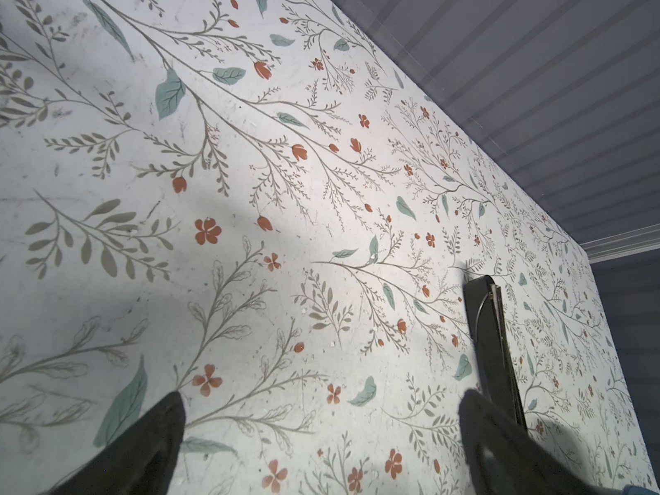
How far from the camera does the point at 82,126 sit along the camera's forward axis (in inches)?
5.74

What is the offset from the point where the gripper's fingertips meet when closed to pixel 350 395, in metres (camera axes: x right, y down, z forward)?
(0.018, 0.046, 0.101)

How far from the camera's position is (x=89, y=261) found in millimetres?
131

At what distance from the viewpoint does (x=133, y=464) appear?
6.8 centimetres

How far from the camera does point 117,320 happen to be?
0.431 feet

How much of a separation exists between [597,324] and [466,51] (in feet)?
1.858

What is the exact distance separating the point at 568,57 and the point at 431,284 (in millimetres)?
387

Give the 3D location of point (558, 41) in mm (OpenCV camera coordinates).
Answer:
(311, -263, 389)

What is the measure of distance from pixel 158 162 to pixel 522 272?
49.3cm

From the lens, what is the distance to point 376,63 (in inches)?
14.19

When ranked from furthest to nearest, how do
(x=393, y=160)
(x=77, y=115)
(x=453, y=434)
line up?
(x=393, y=160), (x=453, y=434), (x=77, y=115)

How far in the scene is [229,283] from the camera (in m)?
0.168

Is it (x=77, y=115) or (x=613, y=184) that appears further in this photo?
(x=613, y=184)

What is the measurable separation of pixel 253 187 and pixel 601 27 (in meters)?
0.496

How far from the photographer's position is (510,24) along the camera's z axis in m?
0.381

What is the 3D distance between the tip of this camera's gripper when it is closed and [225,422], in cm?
8.2

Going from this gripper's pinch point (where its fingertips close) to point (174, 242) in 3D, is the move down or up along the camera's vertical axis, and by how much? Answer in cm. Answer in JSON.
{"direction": "up", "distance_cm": 5.4}

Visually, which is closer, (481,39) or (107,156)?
(107,156)

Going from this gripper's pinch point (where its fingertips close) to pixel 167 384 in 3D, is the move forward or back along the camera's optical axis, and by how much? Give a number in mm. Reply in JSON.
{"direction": "forward", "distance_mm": 42}

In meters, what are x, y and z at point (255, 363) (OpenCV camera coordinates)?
(-0.045, 0.064, 0.164)

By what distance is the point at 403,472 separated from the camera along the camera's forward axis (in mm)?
202

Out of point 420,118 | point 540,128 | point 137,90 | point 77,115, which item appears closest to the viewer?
point 77,115

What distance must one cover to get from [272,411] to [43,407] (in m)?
0.102

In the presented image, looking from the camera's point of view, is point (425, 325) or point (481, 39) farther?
point (481, 39)

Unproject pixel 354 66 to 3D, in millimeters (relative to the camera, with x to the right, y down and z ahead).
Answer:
(28, -198, 327)

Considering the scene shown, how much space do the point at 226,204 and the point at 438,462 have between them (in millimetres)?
247

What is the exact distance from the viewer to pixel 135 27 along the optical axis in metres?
0.180
